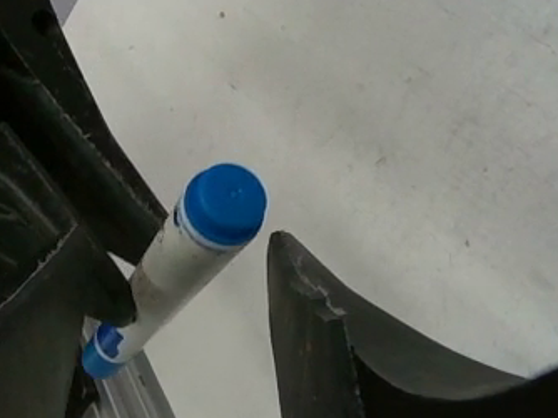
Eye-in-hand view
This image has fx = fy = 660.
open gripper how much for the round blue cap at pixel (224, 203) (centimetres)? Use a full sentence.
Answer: Edge to edge, the round blue cap at pixel (224, 203) spans 1.4 cm.
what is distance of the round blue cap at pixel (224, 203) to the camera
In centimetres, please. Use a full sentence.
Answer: The scene depth at the round blue cap at pixel (224, 203) is 11.1 cm.
